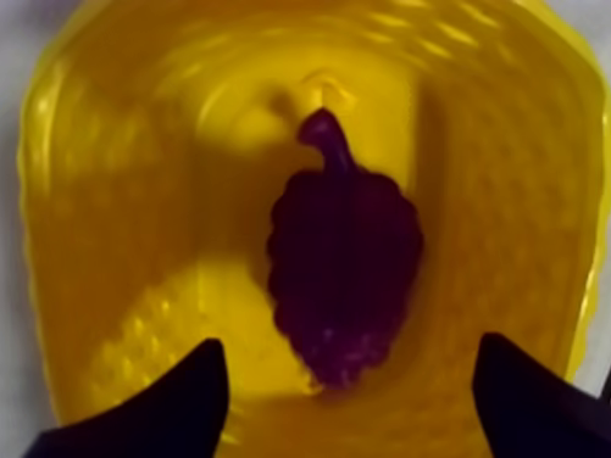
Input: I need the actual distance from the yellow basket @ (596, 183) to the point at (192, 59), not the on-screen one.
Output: Approximately 15.5 centimetres.
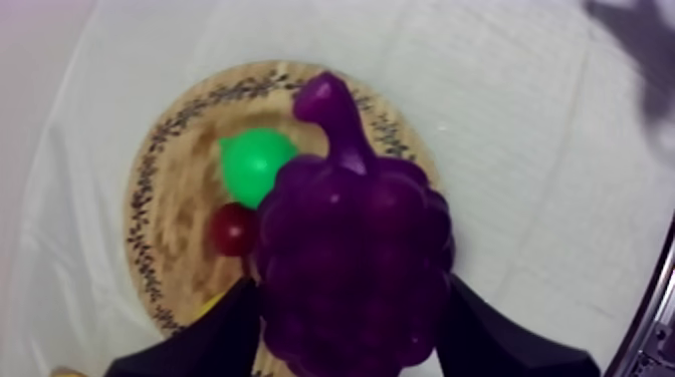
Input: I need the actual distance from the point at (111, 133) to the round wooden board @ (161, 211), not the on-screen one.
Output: Approximately 12.2 centimetres.
